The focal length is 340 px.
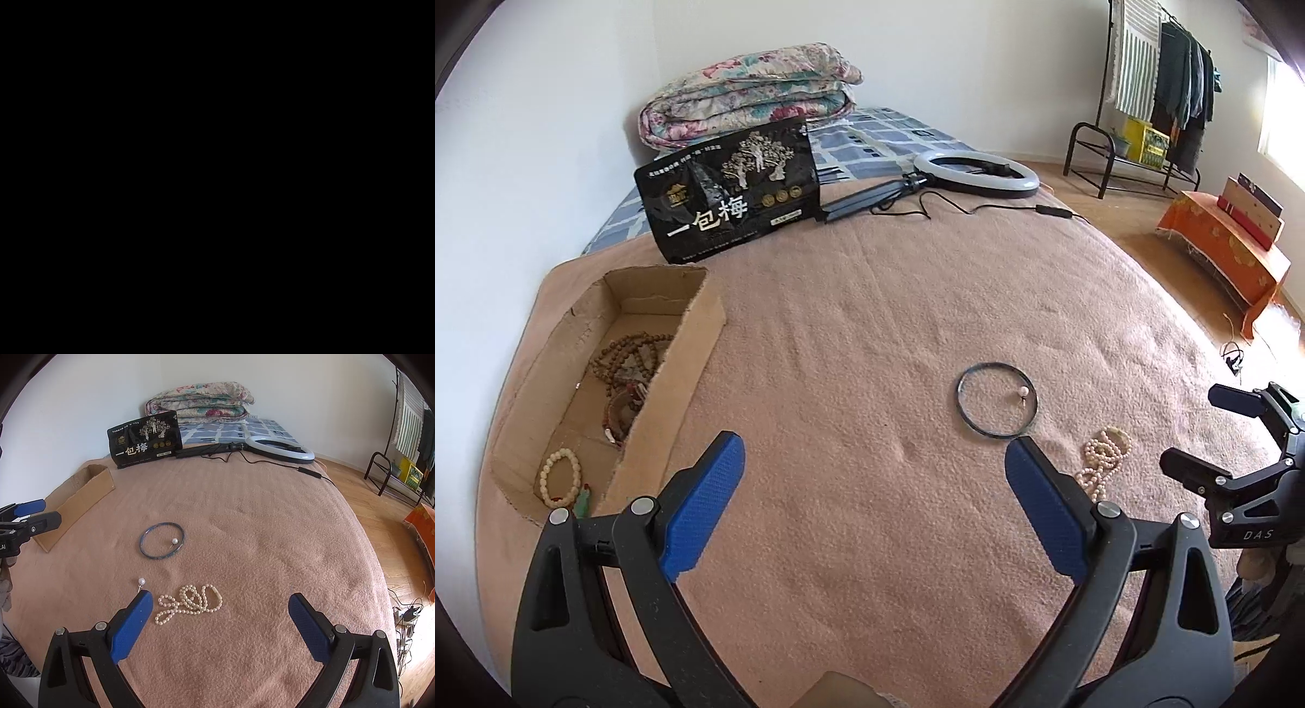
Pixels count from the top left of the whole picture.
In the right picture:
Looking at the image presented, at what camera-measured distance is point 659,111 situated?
694 mm

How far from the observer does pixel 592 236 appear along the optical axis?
0.558 metres

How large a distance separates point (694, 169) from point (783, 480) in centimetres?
36.8

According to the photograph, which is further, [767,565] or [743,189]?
[743,189]

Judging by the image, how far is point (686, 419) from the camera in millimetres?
241

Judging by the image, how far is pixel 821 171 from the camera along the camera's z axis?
2.095 feet

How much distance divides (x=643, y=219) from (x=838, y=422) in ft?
2.116

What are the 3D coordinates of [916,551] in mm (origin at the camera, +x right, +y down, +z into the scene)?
(28, 128, 177)

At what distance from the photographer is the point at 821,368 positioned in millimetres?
275

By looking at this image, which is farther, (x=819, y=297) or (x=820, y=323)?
(x=819, y=297)

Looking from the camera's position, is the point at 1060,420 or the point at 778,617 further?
the point at 1060,420

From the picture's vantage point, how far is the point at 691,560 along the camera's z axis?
0.063 metres

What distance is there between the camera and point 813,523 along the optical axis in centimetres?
19.1

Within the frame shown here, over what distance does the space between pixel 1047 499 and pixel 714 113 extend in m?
1.188

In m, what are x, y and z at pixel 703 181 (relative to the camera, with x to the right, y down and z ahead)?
(-0.211, -0.203, 0.347)

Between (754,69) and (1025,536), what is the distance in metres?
1.190

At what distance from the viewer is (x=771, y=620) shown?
14.5cm
